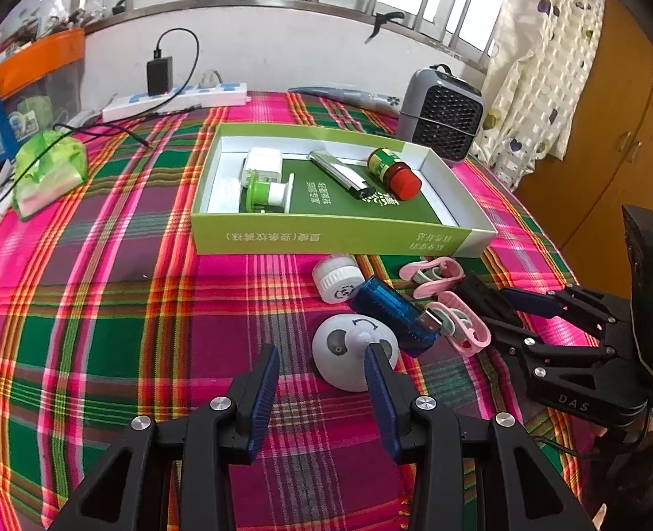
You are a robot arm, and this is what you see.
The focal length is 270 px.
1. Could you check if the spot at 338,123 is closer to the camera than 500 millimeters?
Yes.
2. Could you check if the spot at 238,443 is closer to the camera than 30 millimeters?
No.
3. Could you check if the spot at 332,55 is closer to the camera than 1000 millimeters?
Yes.
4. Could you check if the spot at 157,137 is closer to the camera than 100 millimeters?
No.
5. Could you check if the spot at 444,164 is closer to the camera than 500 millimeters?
Yes.
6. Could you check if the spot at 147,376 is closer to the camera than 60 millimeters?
No.
